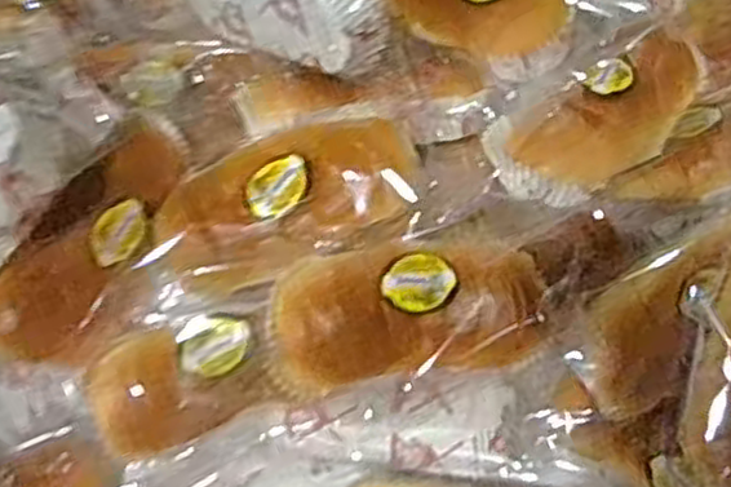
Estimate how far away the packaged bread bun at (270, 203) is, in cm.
48.2
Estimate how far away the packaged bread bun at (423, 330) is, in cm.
45.7
